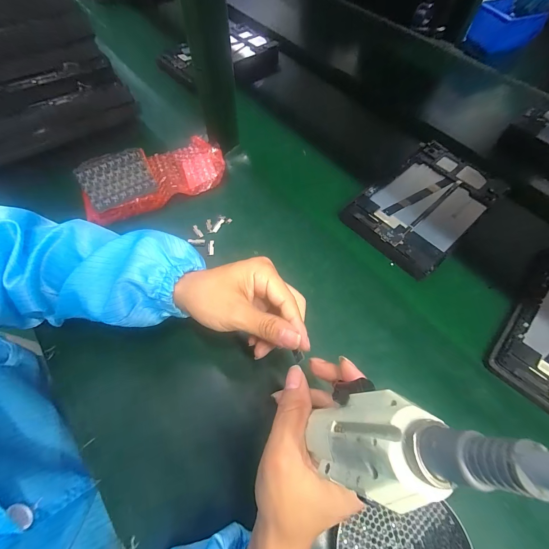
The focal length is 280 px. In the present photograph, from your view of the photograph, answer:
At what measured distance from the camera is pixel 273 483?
161 mm

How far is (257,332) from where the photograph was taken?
0.709 feet

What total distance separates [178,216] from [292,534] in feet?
1.25

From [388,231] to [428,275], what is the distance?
8.0cm

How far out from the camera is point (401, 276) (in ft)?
1.27

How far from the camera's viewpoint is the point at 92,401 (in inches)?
11.92

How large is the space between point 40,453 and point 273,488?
0.785 ft

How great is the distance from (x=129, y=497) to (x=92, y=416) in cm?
8.9

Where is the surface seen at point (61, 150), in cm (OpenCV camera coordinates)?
(-34.1, -19.9, 44.8)

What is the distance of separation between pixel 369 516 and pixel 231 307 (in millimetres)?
230

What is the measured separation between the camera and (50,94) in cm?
40.1

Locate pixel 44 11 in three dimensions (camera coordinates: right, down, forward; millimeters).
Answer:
(-291, -333, 353)

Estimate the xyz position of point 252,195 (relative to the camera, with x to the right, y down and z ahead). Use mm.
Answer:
(-35, -128, 449)

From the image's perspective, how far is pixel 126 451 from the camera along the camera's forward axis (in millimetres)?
279

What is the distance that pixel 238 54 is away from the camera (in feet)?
2.10

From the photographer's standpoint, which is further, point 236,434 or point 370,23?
point 370,23

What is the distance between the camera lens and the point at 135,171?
43.6 centimetres

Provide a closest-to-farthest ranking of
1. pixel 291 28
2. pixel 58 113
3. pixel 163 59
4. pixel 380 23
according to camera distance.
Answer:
1. pixel 58 113
2. pixel 163 59
3. pixel 380 23
4. pixel 291 28

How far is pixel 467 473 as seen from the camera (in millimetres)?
80

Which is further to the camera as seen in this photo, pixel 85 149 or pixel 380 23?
pixel 380 23

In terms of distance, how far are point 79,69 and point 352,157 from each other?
595 mm

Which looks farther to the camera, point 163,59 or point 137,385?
point 163,59

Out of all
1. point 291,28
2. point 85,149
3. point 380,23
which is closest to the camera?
point 85,149
